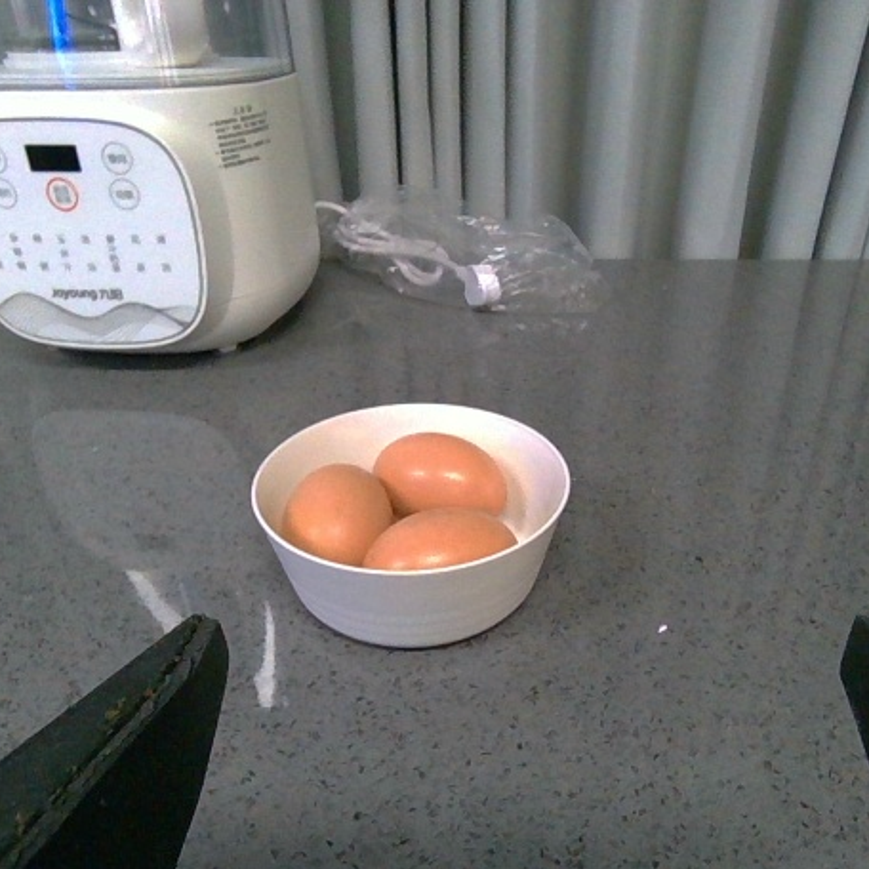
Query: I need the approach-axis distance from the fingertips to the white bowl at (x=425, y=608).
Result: Depth-wise, along the approach, the white bowl at (x=425, y=608) lies in front of the fingers by 11.9 centimetres.
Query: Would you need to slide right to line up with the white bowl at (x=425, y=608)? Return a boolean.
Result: False
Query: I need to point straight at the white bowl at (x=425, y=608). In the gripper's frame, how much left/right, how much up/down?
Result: In the tool frame, pointing the fingers straight at the white bowl at (x=425, y=608) calls for a shift of 1.9 centimetres left and 9.7 centimetres down.
